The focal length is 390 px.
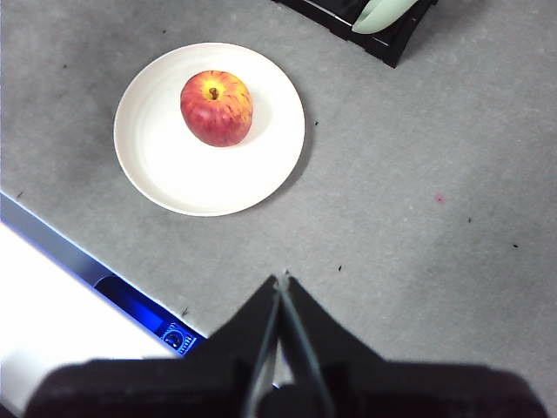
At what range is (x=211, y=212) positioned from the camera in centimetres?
40.3

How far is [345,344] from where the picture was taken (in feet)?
0.255

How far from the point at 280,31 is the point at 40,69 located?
0.283 m

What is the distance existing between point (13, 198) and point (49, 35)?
0.201 meters

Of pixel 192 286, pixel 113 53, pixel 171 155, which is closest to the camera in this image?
pixel 192 286

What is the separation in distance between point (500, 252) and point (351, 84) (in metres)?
0.247

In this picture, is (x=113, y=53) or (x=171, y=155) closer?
(x=171, y=155)

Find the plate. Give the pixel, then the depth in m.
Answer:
[175, 175], 0.421 m

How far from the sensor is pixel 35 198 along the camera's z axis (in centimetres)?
41.7

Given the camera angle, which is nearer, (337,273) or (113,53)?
(337,273)

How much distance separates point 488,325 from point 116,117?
440 mm

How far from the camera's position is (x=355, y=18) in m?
0.452

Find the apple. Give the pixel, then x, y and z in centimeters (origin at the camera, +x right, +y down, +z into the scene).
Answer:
(216, 107), at (-6.5, -9.4, 36.9)

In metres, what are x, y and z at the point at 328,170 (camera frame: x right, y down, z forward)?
(0.048, -0.042, 0.434)

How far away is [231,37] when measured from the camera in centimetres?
47.2

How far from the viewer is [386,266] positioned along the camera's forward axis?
0.409 metres

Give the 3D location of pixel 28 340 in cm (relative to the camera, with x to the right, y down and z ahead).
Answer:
(-24.8, 12.9, 37.9)

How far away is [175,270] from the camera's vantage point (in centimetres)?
40.4

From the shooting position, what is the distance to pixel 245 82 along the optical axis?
17.62 inches
